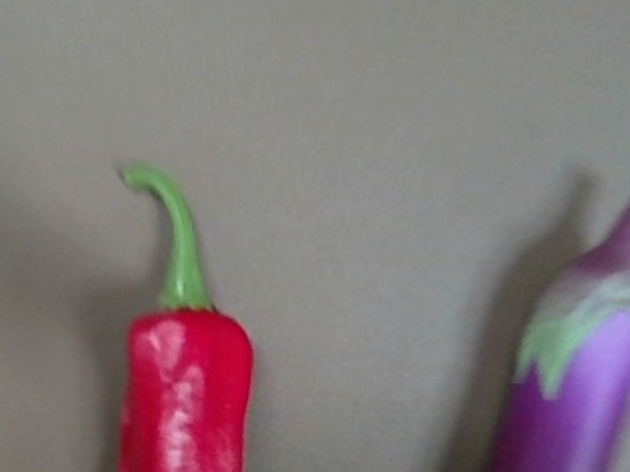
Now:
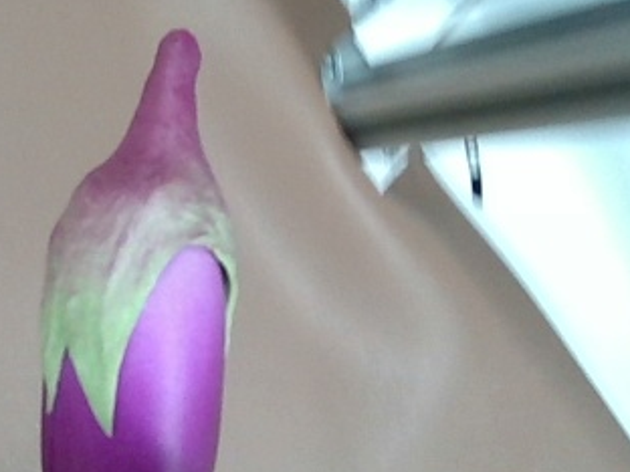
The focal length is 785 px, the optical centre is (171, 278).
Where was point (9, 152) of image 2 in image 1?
out of view
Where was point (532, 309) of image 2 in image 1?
out of view
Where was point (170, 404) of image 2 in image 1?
moved
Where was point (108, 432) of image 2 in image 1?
moved
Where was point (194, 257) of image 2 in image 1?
moved
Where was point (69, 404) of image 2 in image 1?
moved
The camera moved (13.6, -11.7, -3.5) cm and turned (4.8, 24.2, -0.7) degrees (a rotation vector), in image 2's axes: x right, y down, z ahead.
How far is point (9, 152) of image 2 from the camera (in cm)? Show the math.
Match in image 1: out of view, so can't triangulate
Depth ≈ 34.1 cm
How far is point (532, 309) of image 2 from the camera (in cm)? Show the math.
Match in image 1: out of view, so can't triangulate
Depth ≈ 47.8 cm
